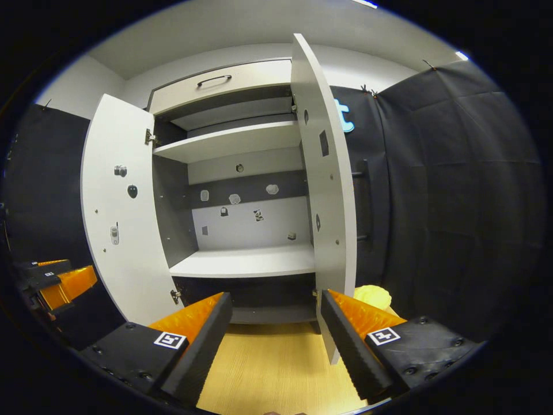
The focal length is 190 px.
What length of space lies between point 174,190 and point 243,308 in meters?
0.557

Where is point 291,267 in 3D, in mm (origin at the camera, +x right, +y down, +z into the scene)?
(44, 190, 492)

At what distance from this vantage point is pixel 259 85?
1.499 ft

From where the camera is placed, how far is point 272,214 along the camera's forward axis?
737 millimetres

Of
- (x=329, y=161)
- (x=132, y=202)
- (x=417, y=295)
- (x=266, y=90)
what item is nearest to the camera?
(x=329, y=161)

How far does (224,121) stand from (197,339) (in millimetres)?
851

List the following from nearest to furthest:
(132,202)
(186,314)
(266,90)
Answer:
(186,314)
(132,202)
(266,90)

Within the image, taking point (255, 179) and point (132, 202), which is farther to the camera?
point (255, 179)

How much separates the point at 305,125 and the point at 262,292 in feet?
2.175

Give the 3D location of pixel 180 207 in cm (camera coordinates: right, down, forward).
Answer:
(-37.8, -0.1, 65.8)

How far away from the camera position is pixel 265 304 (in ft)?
1.894

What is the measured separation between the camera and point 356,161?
0.897 meters

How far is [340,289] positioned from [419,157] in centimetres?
95.2

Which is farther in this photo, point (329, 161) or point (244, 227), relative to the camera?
point (244, 227)

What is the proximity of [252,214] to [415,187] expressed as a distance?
85.8 centimetres

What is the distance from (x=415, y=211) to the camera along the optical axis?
2.574ft

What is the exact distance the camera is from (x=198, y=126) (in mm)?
707

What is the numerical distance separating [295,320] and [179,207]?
0.621 m

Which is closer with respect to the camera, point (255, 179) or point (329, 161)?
point (329, 161)

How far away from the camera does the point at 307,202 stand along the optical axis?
719 mm

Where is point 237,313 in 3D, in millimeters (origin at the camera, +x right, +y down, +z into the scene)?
(-134, 413, 525)

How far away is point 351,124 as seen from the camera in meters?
0.883

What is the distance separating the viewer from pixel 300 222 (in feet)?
2.410
